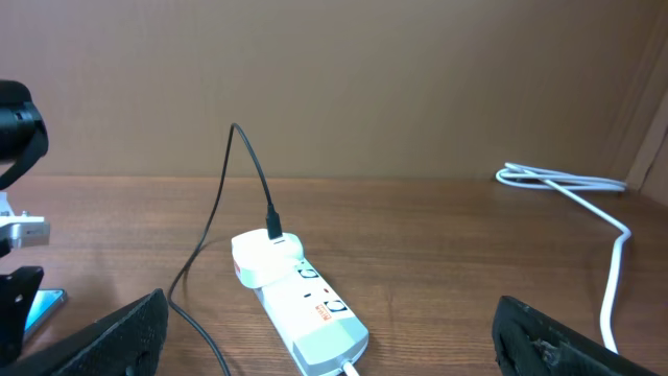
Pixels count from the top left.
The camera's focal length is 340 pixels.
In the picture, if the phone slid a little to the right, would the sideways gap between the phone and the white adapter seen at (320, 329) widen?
no
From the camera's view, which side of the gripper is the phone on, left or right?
left
